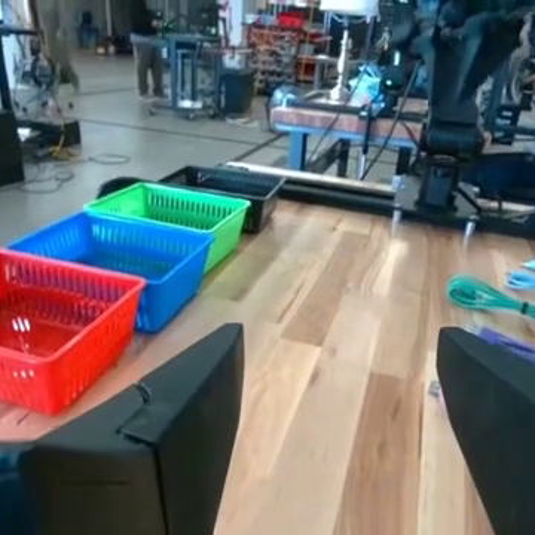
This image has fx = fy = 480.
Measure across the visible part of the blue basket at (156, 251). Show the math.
Physical size ≈ 16.5 cm
Edge pixels: (10, 246), (198, 287)
Size in the image = √((198 - 10)² + (287 - 246)²) = 192 px
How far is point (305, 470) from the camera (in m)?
0.297
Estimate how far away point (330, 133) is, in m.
1.749
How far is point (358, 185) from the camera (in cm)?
83.8
